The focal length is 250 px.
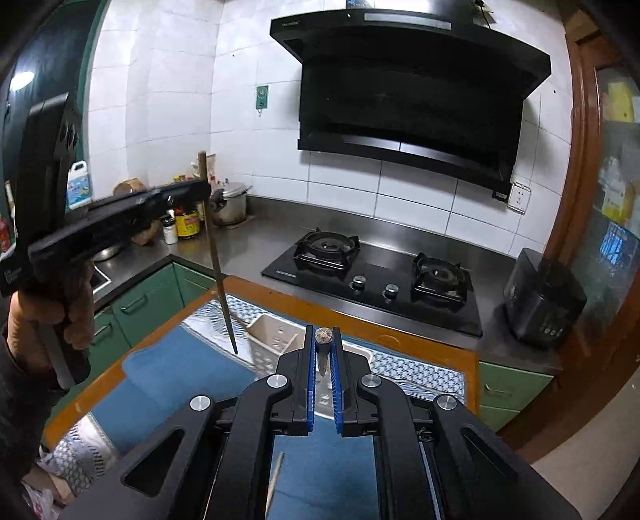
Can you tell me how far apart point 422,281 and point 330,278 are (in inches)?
12.68

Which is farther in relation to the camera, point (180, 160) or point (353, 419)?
point (180, 160)

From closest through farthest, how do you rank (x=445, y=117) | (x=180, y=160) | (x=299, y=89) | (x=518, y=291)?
(x=518, y=291) < (x=445, y=117) < (x=299, y=89) < (x=180, y=160)

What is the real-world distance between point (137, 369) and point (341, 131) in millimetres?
1045

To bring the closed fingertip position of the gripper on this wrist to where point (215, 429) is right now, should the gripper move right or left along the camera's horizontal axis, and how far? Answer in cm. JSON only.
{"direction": "left", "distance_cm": 3.3}

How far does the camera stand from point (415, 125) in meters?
0.737

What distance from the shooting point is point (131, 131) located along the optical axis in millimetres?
826

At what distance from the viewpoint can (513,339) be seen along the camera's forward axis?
596mm

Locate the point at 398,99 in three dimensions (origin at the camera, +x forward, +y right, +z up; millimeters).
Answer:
(708, 292, 634)

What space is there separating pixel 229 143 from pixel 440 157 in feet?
3.473

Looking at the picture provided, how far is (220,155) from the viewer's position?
120.9 centimetres

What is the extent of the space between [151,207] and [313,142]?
38.49 inches

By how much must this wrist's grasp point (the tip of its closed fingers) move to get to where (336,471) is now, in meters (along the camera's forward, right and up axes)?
(0.167, 0.026, -0.281)

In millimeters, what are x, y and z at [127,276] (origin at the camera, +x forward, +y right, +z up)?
(740, -739, -15)

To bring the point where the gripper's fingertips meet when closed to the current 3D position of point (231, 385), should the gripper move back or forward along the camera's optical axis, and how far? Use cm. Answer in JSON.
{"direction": "forward", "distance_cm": 29.9}

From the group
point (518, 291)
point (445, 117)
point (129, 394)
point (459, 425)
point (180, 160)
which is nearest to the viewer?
point (459, 425)

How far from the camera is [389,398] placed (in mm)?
69

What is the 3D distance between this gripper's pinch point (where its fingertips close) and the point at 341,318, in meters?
0.521

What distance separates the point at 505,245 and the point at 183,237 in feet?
4.802

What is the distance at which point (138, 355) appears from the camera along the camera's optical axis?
1.363ft

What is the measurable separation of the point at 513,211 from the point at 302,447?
3.635 ft

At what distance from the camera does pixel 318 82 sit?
76.9 centimetres

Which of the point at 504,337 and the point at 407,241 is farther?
the point at 407,241

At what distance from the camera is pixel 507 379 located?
55.4 cm

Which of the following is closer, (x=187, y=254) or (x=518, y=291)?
(x=518, y=291)

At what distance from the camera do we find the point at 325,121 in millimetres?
856

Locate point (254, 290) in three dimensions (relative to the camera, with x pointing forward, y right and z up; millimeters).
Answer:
(719, -193, -55)
